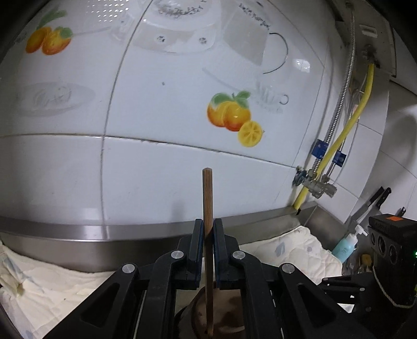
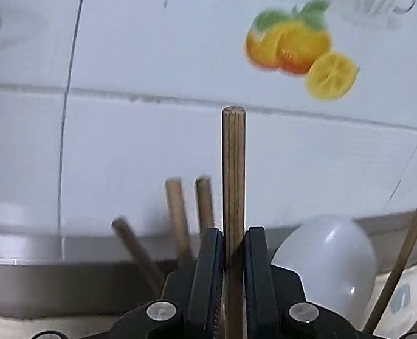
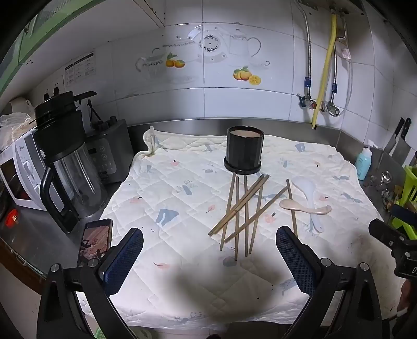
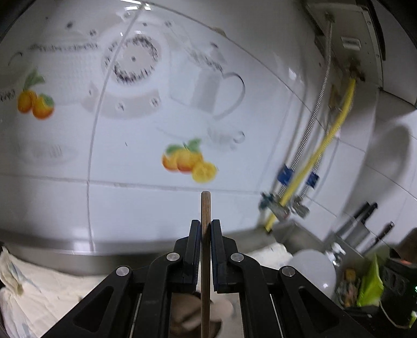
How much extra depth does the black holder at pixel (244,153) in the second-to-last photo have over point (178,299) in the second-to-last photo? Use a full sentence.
From the viewpoint, the black holder at pixel (244,153) in the second-to-last photo is farther than point (178,299) in the second-to-last photo by approximately 226 millimetres.
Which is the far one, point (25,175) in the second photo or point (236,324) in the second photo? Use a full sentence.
Of point (25,175) in the second photo and point (236,324) in the second photo, the more remote from the camera is point (25,175) in the second photo.
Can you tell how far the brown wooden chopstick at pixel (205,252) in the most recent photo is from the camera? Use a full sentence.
The distance from the camera to the brown wooden chopstick at pixel (205,252) in the most recent photo comes out to 109 millimetres.
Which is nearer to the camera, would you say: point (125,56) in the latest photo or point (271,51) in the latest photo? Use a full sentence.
Depth-wise, of point (125,56) in the latest photo and point (271,51) in the latest photo, the nearer is point (125,56) in the latest photo.
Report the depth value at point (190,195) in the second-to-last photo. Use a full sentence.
From the look of it, point (190,195) in the second-to-last photo is 373 millimetres from the camera.
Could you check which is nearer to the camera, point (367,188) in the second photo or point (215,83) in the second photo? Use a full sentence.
Weighing point (367,188) in the second photo against point (215,83) in the second photo for camera distance, the nearer is point (215,83) in the second photo.
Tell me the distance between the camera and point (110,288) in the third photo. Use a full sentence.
The z-distance from the camera to point (110,288) in the third photo is 56 millimetres.
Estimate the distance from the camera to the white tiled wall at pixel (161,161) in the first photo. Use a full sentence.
The white tiled wall at pixel (161,161) in the first photo is at a depth of 168 millimetres.
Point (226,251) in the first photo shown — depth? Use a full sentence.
From the lens, point (226,251) in the first photo shown is about 84 millimetres away.
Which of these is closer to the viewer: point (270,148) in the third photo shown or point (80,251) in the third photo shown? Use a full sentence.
Of the two, point (270,148) in the third photo shown and point (80,251) in the third photo shown, the one nearest the camera is point (80,251) in the third photo shown.
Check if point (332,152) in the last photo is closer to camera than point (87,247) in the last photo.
no
